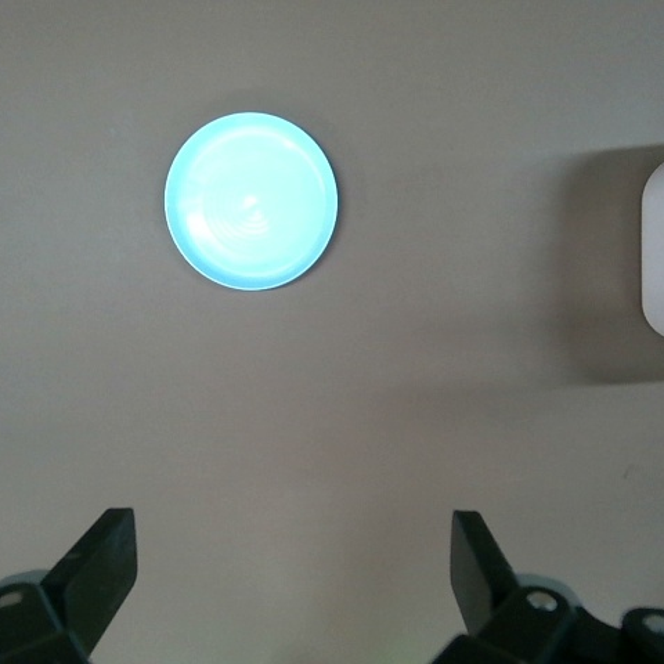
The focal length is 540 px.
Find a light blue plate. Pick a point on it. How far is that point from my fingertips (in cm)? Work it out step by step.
Where the fingertips would meet: pixel (293, 540), depth ≈ 16.4 cm
Light blue plate: pixel (249, 186), depth ≈ 58.1 cm
Forward = object depth - fingertip depth = 58.1 - 16.4 = 41.7 cm
Right of the fingertips ≈ -7.3 cm
Down from the fingertips ≈ -22.7 cm
Total distance = √(forward² + right² + down²) = √(41.7² + (-7.3)² + (-22.7)²) = 48.0 cm
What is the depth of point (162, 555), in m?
0.648
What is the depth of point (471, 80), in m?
0.565
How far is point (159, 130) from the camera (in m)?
0.578
